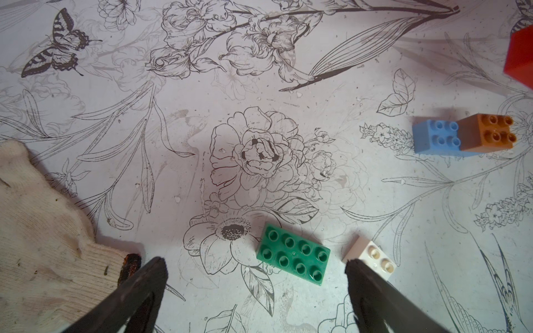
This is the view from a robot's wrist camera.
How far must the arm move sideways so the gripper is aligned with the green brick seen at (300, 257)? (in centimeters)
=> 4.0 centimeters right
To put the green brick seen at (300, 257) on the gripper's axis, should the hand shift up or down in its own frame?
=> down
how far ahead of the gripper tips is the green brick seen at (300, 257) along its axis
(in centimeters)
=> 5.6 centimeters
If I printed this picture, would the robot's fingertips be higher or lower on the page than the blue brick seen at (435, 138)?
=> lower
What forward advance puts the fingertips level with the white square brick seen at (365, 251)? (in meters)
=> 0.060 meters
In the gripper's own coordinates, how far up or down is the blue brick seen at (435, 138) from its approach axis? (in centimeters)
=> 2.1 centimeters up
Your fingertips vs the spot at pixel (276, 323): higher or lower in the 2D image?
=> higher
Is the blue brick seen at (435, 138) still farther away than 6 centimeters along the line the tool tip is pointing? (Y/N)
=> Y
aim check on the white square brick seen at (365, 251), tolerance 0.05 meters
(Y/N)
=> N
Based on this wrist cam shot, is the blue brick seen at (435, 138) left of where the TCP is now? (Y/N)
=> N
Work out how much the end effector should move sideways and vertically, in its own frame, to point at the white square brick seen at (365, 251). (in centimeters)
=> 10.2 centimeters right, 6.1 centimeters down
